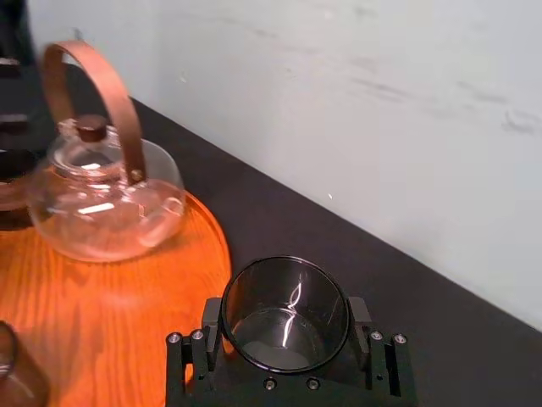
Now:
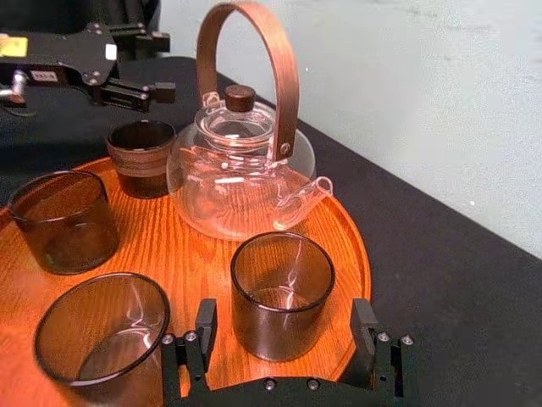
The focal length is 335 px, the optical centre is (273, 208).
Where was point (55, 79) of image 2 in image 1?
out of view
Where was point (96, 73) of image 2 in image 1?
out of view
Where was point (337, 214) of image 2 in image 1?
[209, 222]
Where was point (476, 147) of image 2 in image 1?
[324, 150]
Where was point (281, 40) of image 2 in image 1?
[112, 80]
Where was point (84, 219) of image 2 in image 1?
out of view
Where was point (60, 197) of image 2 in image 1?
out of view
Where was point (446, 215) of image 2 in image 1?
[309, 209]
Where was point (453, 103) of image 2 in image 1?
[302, 112]
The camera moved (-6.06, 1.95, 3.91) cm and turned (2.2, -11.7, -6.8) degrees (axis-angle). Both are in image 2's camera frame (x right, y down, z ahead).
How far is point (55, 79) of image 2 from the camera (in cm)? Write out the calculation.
Match in image 1: out of view, so can't triangulate
Estimated depth ≈ 30.3 cm
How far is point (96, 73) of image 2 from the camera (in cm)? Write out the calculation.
Match in image 1: out of view, so can't triangulate
Estimated depth ≈ 29.9 cm
